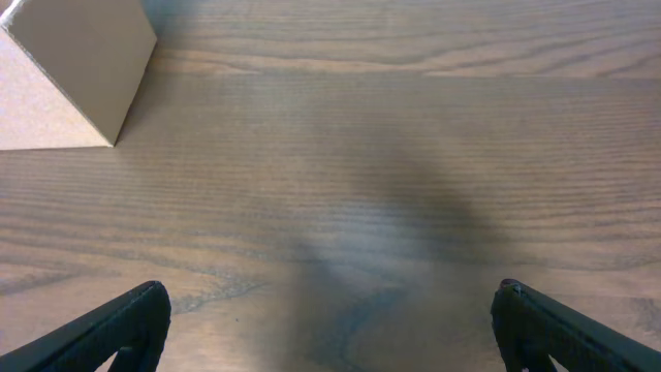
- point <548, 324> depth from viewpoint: 3 in.
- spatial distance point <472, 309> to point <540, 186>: 4 in.
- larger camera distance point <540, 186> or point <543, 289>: Point <540, 186>.
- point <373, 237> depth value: 8 in.
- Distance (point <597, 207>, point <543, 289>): 3 in.
